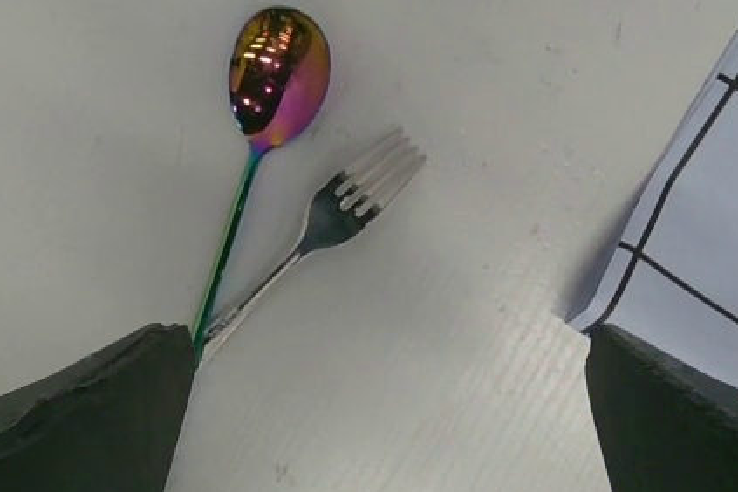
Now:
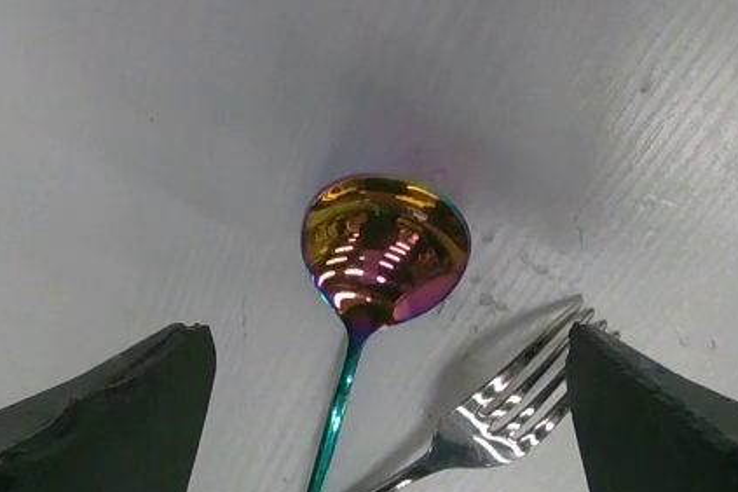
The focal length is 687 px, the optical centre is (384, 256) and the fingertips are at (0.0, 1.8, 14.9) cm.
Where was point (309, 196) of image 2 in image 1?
[237, 30]
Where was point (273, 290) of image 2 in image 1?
[203, 117]
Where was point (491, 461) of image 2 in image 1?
[344, 237]
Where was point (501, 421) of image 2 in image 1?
[350, 201]
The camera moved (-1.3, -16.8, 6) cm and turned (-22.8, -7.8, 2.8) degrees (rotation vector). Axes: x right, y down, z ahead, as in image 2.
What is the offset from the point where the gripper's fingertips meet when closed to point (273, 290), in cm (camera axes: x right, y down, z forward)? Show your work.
Match in image 1: (203, 117)
Lens distortion: small
With the camera's turn undone = (203, 117) rotated by (22.8, 7.8, -2.8) degrees = (263, -193)
Disparity in y = -193 - 290 = -483 px
Pixels from centre = -193 - 256 = -449 px
Depth = (focal length * move down - pixels from centre * move ahead) / disparity = (687 * (-16.8) - (-449) * 6) / (-483) = (-11541.6 - (-2694)) / (-483) = -8847.6 / (-483) = 18.3 cm
Right of the camera = (x - centre x) * depth / focal length = (273 - 384) * 18.3 / 687 = -3.0 cm
Down from the camera = (y - centre y) * depth / focal length = (290 - 256) * 18.3 / 687 = 0.9 cm
Offset = (right, down, depth) - fingertips = (-3.0, 0.9, 18.3) - (0.0, 1.8, 14.9) = (-3.0, -0.9, 3.4) cm
Would the fingertips close on that exact spot? no
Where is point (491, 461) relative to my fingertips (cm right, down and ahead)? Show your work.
Match in image 1: (344, 237)
Lens distortion: small
With the camera's turn undone = (344, 237) rotated by (22.8, 7.8, -2.8) degrees = (431, -56)
Disparity in y = -56 - 461 = -517 px
Pixels from centre = -56 - 256 = -312 px
Depth = (focal length * move down - pixels from centre * move ahead) / disparity = (687 * (-16.8) - (-312) * 6) / (-517) = (-11541.6 - (-1872)) / (-517) = -9669.6 / (-517) = 18.7 cm
Right of the camera = (x - centre x) * depth / focal length = (491 - 384) * 18.7 / 687 = 2.9 cm
Down from the camera = (y - centre y) * depth / focal length = (461 - 256) * 18.7 / 687 = 5.6 cm
Offset = (right, down, depth) - fingertips = (2.9, 5.6, 18.7) - (0.0, 1.8, 14.9) = (2.9, 3.8, 3.8) cm
Would the fingertips close on that exact spot? no
